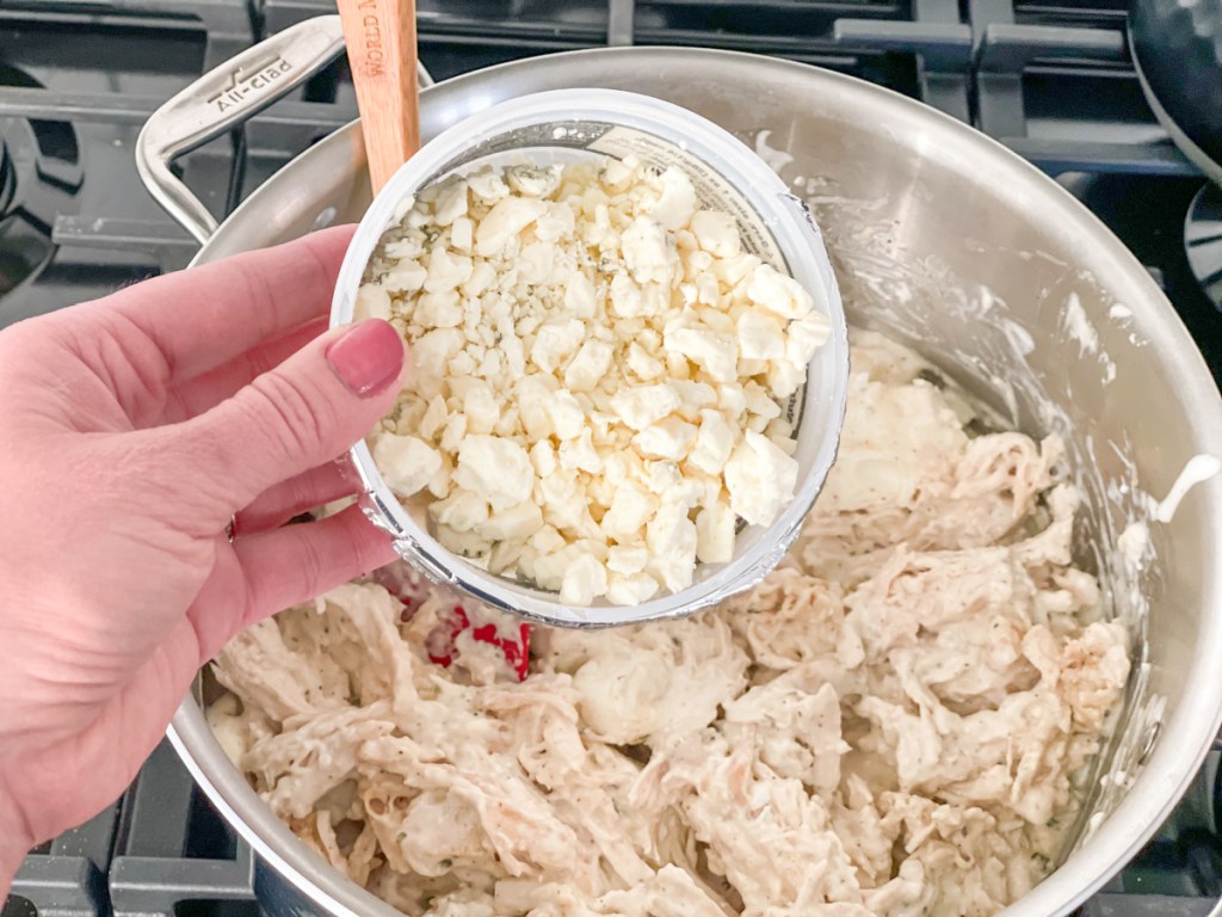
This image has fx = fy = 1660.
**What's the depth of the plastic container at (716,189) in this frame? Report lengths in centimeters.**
About 40 cm from the camera.

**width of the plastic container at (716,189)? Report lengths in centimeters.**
Probably around 12 cm.

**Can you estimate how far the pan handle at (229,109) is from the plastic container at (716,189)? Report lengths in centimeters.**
Estimated: 13 cm.

